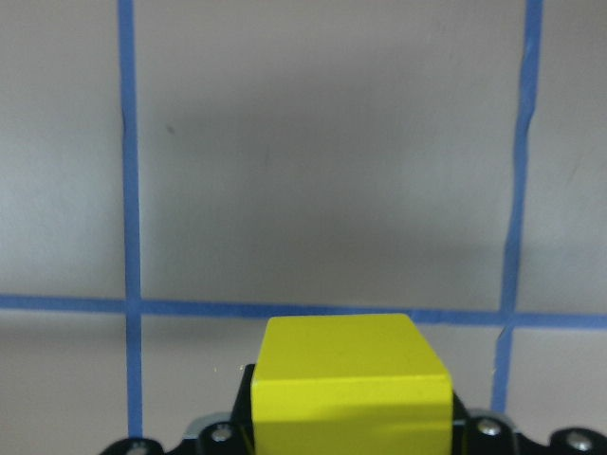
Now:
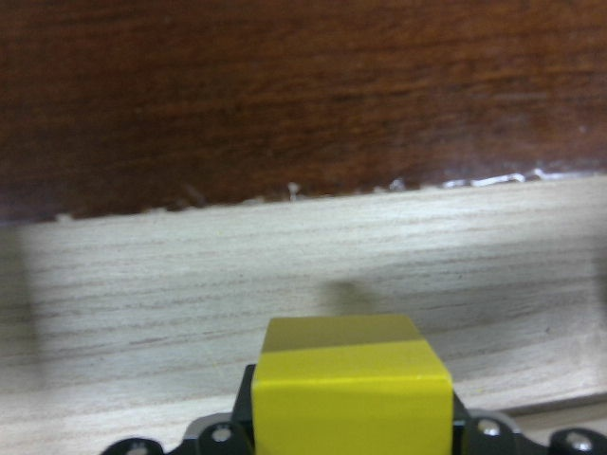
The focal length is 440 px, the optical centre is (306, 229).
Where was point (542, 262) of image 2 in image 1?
out of view
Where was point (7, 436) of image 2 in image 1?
out of view
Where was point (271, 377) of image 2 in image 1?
moved
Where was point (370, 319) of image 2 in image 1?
moved
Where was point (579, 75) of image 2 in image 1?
out of view
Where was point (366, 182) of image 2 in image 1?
out of view
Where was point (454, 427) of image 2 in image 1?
on the gripper
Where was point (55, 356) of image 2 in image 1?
out of view
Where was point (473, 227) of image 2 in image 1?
out of view
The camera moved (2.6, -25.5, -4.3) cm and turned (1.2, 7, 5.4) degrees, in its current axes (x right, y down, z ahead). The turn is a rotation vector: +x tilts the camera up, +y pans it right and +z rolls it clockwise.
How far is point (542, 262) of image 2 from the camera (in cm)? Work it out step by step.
Match in image 1: out of view, so can't triangulate
Depth by eye ≈ 19.7 cm
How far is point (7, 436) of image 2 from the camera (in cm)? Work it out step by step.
Match in image 1: out of view, so can't triangulate
Depth by eye ≈ 18.2 cm
